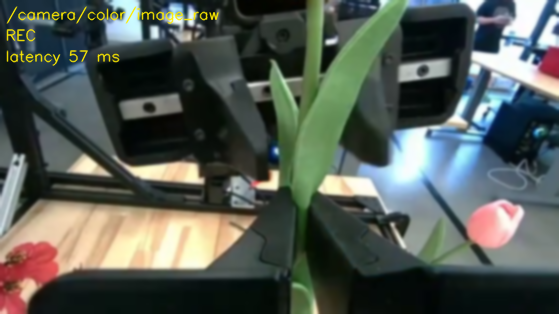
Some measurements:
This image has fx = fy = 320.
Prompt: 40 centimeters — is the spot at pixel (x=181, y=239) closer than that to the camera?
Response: no

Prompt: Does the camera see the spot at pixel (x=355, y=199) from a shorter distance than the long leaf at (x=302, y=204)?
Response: no

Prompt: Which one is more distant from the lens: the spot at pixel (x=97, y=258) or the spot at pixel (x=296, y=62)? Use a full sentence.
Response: Between the spot at pixel (x=97, y=258) and the spot at pixel (x=296, y=62), the greater distance from the camera belongs to the spot at pixel (x=97, y=258).

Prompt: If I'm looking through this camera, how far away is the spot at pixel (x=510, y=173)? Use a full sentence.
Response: Measured from the camera, the spot at pixel (x=510, y=173) is 292.4 centimeters away.

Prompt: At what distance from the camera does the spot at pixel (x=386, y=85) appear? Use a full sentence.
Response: Relative to the camera, the spot at pixel (x=386, y=85) sits at a depth of 14.5 centimeters.

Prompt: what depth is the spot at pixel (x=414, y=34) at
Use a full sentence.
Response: The spot at pixel (x=414, y=34) lies at roughly 16.2 centimeters from the camera.

